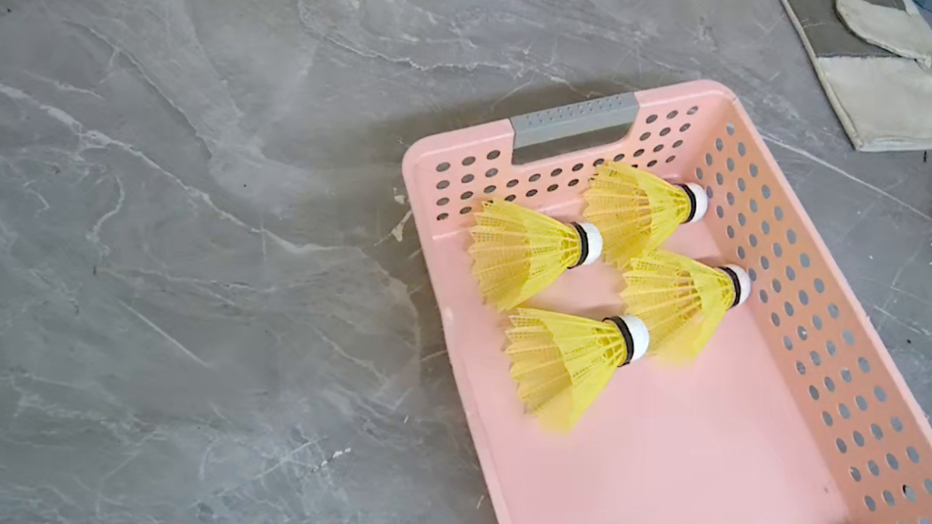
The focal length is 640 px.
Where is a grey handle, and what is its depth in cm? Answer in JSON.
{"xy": [573, 126], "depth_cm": 37.0}
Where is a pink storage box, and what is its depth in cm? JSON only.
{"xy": [751, 448], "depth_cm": 37.5}
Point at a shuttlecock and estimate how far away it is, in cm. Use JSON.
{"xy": [567, 353], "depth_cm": 32.9}
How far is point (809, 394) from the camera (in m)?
0.381
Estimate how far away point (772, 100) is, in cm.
51.5
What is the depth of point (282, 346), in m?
0.359
